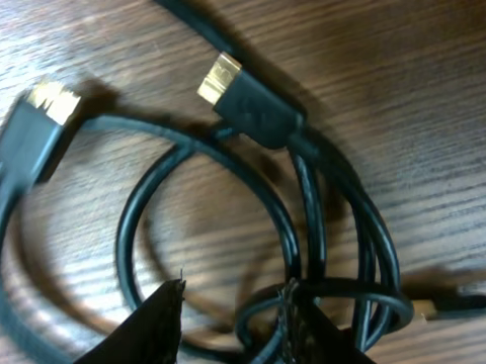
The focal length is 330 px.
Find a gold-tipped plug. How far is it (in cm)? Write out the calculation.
Pixel: (227, 67)
Edge pixels: (203, 98), (233, 58)
Apparent size = sqrt((233 - 203)**2 + (98 - 58)**2) = 50 px
Real size ~ 1.4 cm
Distance from the camera = focal length * real size / apparent size = 330 * 1.4 / 50 = 9.2 cm
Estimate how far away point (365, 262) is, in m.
0.11
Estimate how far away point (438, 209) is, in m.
0.12
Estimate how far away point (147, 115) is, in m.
0.10
